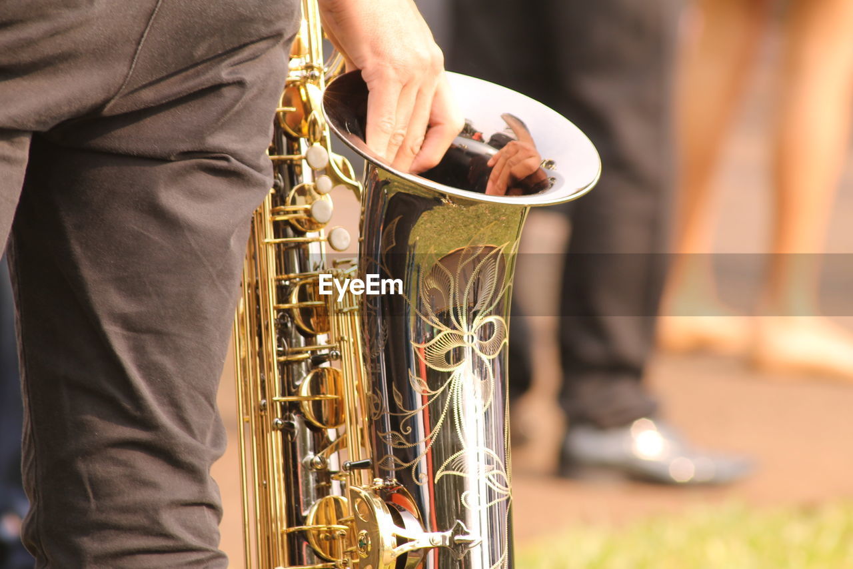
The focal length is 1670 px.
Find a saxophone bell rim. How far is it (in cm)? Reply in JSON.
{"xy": [484, 115], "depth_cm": 111.2}
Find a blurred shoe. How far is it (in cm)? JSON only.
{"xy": [646, 455], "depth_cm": 196.7}
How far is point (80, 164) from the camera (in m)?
0.867
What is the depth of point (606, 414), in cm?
196.2
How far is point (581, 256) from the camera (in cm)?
198.7
